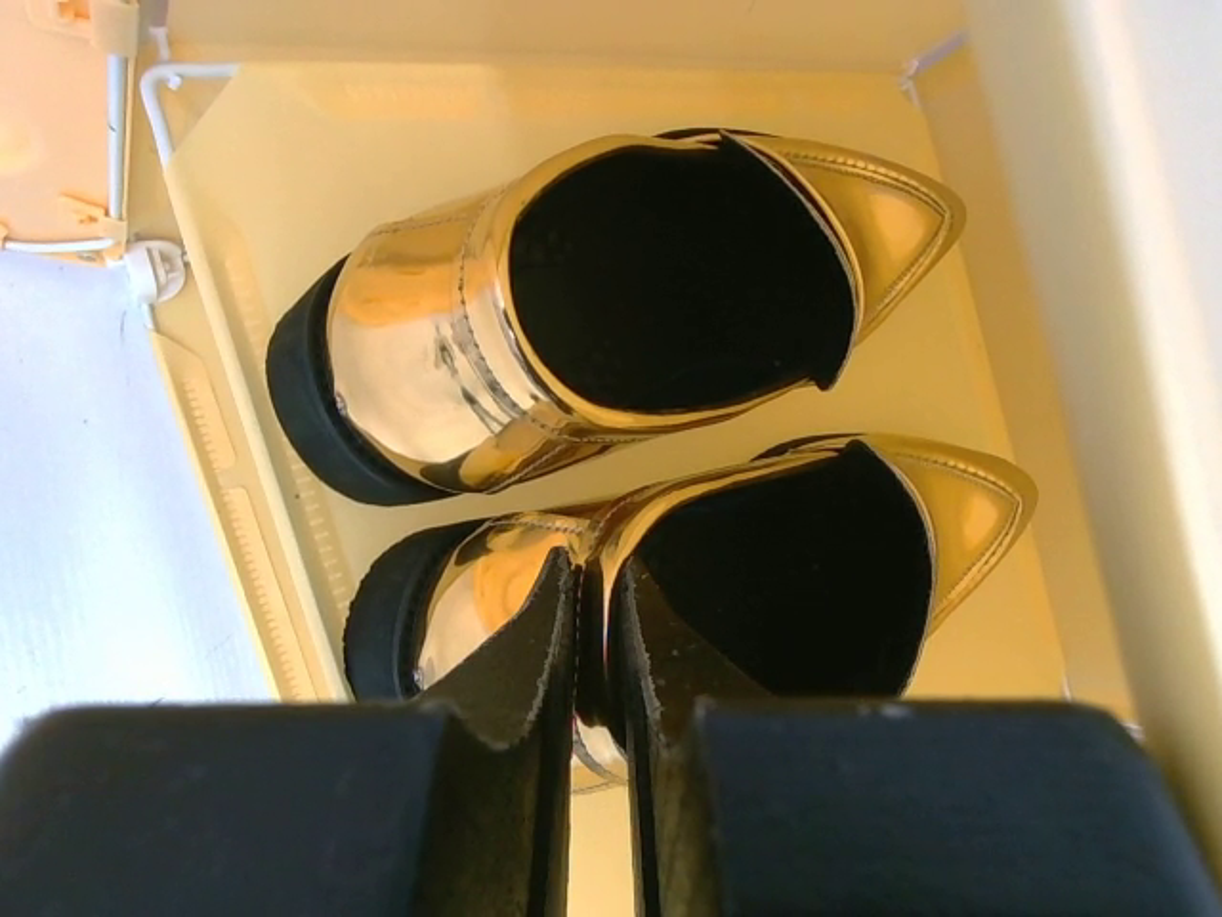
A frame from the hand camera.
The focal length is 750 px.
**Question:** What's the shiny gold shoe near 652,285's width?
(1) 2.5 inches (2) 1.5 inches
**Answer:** (1)

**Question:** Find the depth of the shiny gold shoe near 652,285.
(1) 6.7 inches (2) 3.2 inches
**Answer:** (1)

